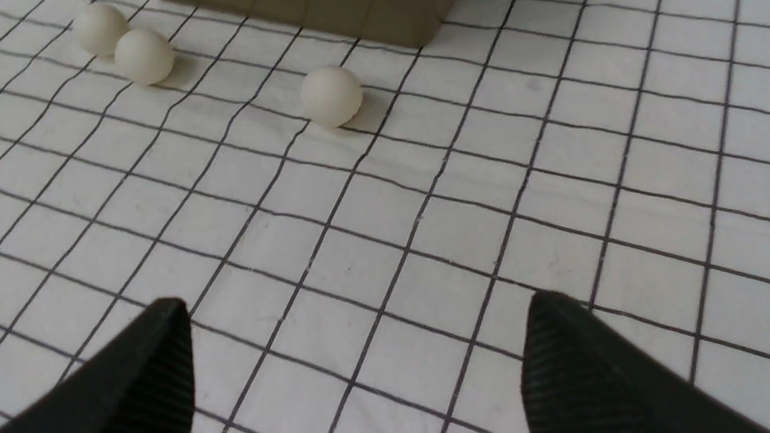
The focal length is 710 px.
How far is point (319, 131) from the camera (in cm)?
46.1
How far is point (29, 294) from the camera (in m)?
0.411
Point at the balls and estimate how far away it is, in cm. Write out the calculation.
Pixel: (330, 94)
Edges: (303, 81), (358, 111)
Span in the image = √((358 − 303)² + (111 − 81)²) = 63 px
Physical span ≈ 3.9 cm
Depth = focal length × physical span ÷ span in the image = 710 × 3.9 ÷ 63 = 44.0 cm
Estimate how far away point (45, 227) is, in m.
0.443
